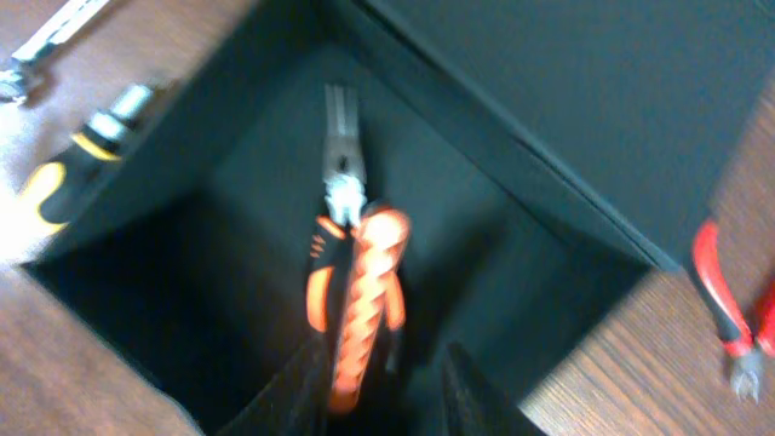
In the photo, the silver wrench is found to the left of the gripper.
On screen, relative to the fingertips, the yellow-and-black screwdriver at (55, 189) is higher.
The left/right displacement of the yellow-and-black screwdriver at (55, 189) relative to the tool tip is 7.4 inches left.
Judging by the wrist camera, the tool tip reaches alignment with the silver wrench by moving up.
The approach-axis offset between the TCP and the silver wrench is 7.8 inches.
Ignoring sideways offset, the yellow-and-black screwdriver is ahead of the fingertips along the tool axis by 5.3 inches.
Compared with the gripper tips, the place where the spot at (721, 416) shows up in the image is lower.
